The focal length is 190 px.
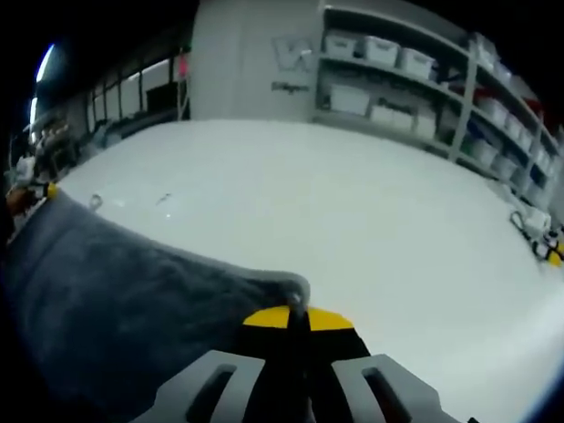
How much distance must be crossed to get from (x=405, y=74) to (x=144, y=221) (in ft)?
6.324

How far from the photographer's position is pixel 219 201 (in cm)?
22.5

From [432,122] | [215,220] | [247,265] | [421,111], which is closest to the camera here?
[247,265]

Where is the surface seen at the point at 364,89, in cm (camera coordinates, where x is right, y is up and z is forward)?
(93.5, 144.8, 179.6)

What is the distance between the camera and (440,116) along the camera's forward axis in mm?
1595

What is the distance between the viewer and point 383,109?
1.586m

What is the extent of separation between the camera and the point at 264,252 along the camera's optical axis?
163 mm

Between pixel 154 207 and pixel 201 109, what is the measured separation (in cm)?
259.1

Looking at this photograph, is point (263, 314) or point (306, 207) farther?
point (306, 207)

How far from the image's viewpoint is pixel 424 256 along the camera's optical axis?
159 mm

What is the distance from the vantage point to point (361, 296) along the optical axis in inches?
5.05

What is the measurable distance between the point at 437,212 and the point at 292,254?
0.804 feet

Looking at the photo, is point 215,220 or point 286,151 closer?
point 215,220

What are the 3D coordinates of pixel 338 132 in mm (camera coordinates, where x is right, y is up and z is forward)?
(187, 268, 594)

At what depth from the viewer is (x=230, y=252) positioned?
160 mm

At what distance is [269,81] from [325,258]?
2.460 metres

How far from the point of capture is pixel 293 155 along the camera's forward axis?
36.3 centimetres

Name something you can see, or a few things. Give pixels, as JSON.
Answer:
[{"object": "towel", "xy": [118, 302]}]
